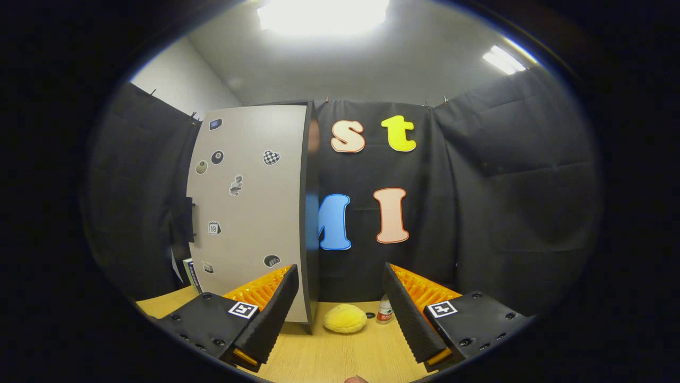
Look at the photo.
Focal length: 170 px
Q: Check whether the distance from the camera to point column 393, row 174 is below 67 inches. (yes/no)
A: Yes
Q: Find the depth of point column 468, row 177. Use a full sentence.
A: Along the camera's viewing axis, point column 468, row 177 is 25.4 inches out.
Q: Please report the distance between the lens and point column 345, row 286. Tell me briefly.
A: The depth at point column 345, row 286 is 26.1 inches.
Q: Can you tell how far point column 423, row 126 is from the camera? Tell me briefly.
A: The depth of point column 423, row 126 is 29.6 inches.
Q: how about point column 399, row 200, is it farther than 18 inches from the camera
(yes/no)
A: Yes
